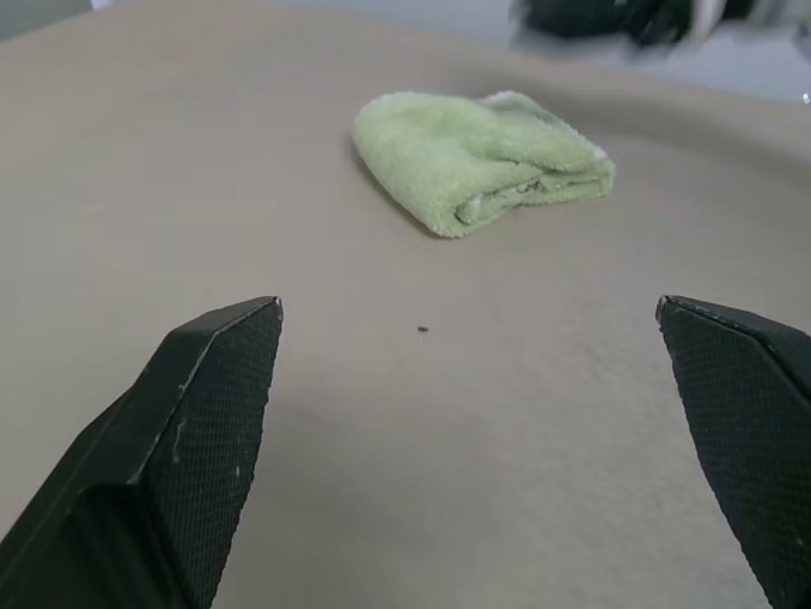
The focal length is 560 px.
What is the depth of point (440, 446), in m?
0.237
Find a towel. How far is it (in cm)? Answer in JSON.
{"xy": [474, 164], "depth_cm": 34.6}
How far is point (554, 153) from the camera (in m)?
0.372
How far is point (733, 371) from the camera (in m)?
0.079
